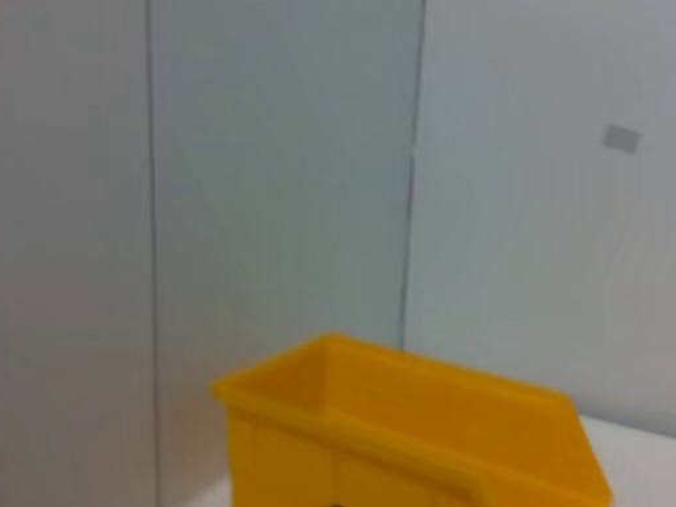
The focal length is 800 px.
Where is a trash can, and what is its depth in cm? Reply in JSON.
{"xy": [414, 461], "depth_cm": 44.1}
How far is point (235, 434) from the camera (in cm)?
52.6
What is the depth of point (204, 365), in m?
0.61
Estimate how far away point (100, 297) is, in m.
0.51
